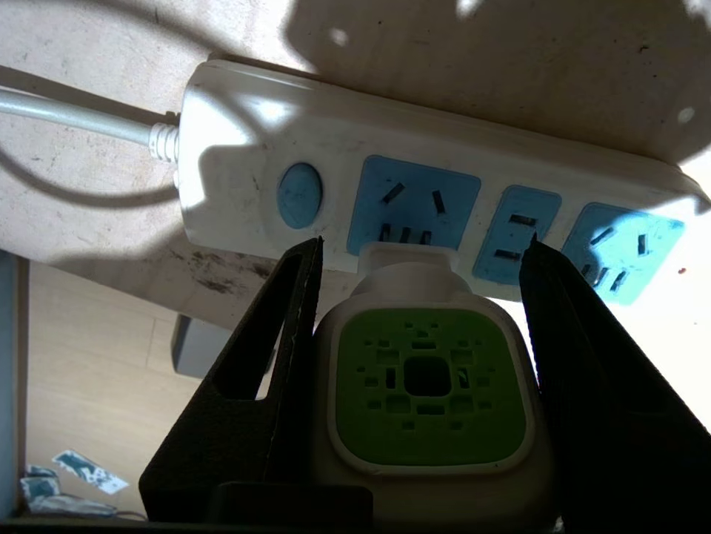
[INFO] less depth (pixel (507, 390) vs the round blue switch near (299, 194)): pixel (507, 390)
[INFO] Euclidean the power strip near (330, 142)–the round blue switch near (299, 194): 19 millimetres
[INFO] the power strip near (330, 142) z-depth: 136 millimetres
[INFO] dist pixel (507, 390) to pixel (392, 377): 21 millimetres
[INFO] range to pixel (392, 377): 89 millimetres
